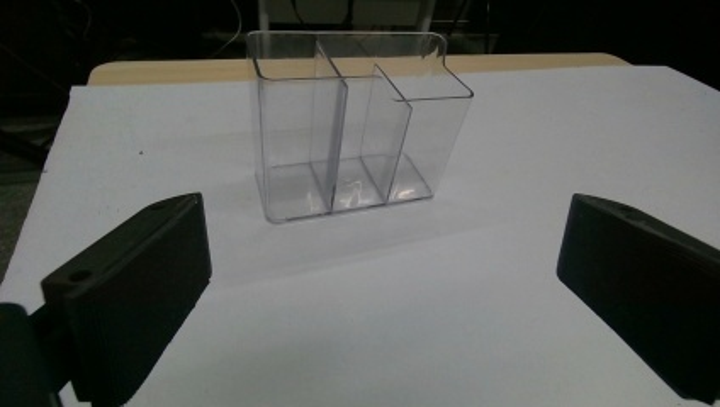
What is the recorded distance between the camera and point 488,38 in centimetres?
219.0

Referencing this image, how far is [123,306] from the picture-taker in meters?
0.061

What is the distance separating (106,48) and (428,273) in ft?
5.748

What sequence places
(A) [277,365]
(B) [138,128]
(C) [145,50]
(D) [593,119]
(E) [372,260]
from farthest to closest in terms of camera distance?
1. (C) [145,50]
2. (D) [593,119]
3. (B) [138,128]
4. (E) [372,260]
5. (A) [277,365]

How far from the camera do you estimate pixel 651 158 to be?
368 millimetres

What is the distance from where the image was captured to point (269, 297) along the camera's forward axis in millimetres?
204

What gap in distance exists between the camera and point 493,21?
7.208ft

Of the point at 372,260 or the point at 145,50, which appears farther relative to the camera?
the point at 145,50

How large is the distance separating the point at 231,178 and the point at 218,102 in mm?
108

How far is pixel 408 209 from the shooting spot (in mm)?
269

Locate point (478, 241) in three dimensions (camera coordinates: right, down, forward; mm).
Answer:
(81, 26, 255)

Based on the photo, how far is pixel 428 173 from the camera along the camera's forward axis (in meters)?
0.258

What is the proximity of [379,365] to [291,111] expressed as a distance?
0.136 metres

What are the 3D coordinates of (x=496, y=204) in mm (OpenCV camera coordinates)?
(106, 0, 285)

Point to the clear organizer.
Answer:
[357,138]

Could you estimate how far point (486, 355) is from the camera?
197mm

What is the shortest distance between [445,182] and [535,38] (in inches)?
47.98

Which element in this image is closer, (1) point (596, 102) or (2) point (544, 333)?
(2) point (544, 333)
